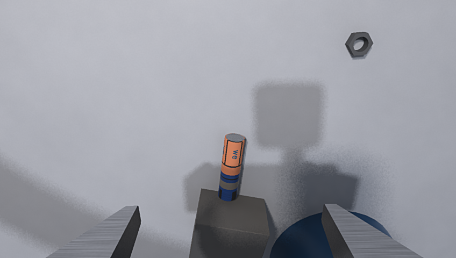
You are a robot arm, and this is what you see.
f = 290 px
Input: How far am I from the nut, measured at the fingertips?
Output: Roughly 5.5 inches.
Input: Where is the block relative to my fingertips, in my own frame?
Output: Go 0.0 inches left, 2.8 inches down and 2.6 inches forward.
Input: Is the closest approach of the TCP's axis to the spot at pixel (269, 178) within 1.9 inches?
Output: No.
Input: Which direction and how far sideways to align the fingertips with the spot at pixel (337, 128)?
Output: Around 3.0 inches right.
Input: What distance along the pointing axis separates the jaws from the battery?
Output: About 3.6 inches along the axis.
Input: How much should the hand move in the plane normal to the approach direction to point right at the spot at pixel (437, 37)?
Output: 5.1 inches right and 1.9 inches up, roughly.
